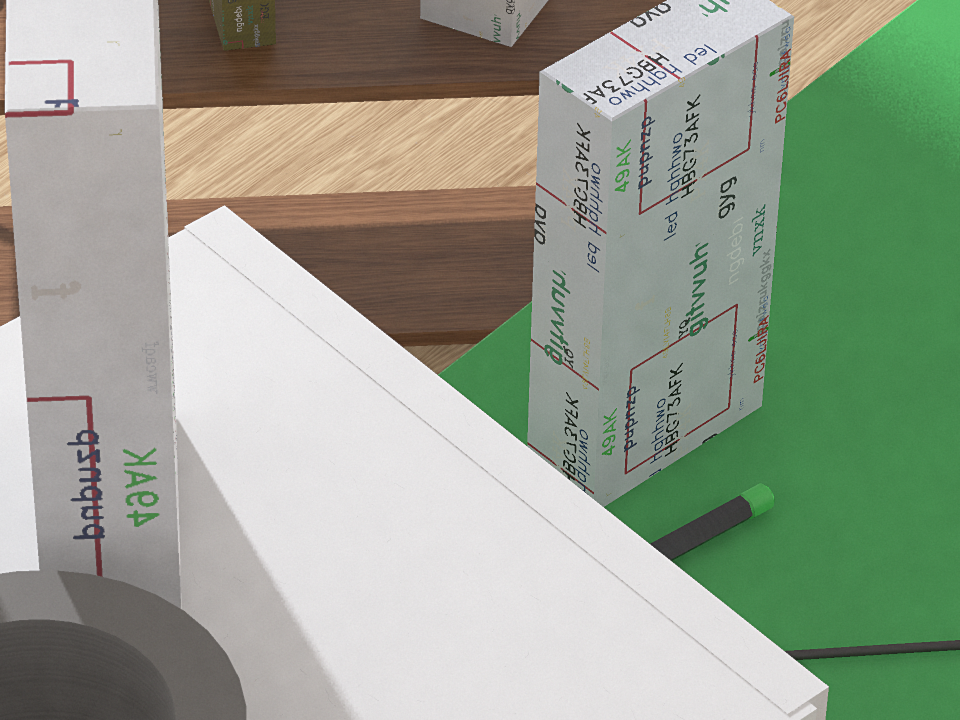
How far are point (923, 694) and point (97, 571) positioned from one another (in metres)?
0.45

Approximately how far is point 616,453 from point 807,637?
0.10 m

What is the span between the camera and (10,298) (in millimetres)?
2984

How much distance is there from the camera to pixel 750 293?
1.58 meters

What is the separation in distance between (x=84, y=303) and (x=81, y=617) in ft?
0.29

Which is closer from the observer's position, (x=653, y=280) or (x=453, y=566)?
(x=453, y=566)

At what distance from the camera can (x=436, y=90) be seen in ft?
9.25

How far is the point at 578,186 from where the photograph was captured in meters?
1.50

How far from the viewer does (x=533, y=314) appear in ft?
5.11

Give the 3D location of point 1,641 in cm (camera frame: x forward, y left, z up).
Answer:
(113.2, 12.8, -7.5)

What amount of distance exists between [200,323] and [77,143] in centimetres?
22.9

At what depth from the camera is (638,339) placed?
5.076 ft

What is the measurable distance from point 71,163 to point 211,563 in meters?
0.18

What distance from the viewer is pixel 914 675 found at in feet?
5.02

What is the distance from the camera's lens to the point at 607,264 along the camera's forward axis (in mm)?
1507

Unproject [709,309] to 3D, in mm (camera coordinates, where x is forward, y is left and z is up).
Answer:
(1571, -85, 19)

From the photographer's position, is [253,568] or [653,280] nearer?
[253,568]

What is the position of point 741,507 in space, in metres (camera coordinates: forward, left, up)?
(1.580, -0.097, -0.055)

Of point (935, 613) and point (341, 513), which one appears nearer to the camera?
point (341, 513)

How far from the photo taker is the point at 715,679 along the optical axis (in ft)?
3.88

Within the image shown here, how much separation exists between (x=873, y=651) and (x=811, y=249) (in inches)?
8.88
